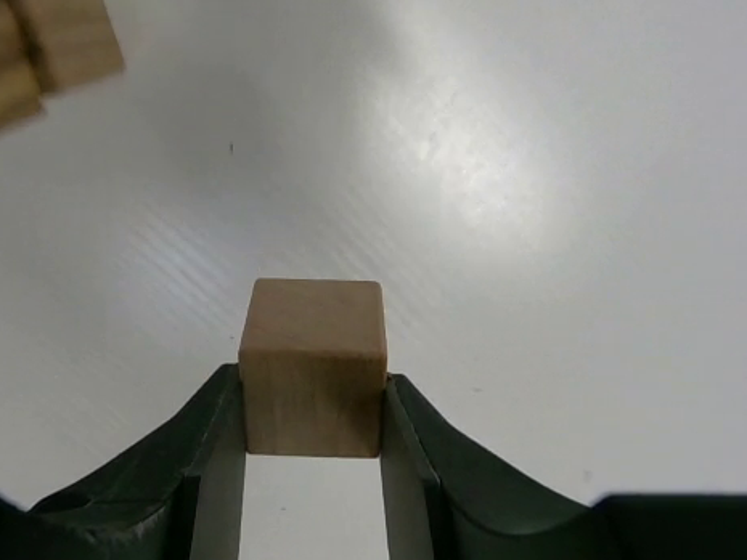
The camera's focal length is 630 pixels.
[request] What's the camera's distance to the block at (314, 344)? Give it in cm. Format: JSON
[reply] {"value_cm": 12.8}
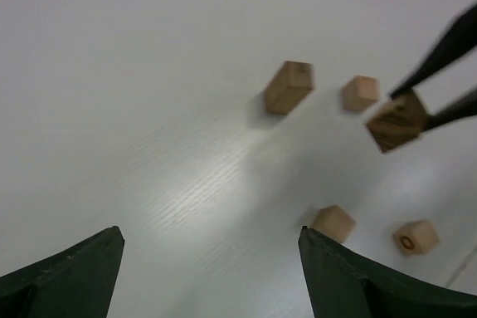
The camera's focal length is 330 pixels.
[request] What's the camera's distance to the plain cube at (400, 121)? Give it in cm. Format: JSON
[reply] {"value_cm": 23.6}
